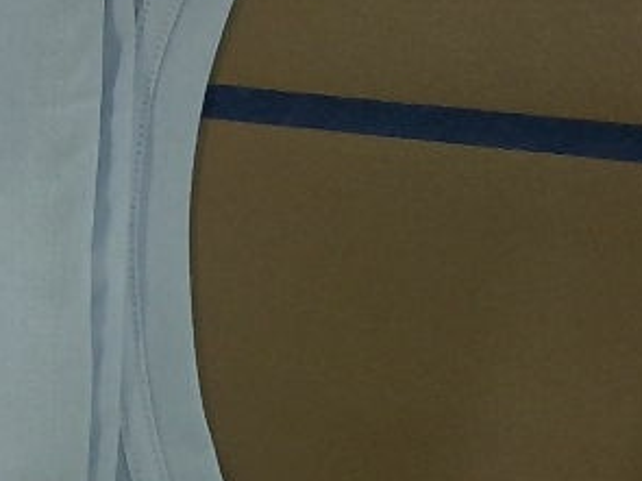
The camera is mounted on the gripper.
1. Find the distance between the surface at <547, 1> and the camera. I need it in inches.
10.9 inches
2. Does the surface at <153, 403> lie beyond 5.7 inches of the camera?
yes
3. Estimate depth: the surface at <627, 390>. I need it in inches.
10.9 inches
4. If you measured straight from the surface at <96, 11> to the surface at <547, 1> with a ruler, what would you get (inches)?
4.9 inches
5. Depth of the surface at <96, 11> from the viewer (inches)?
11.0 inches
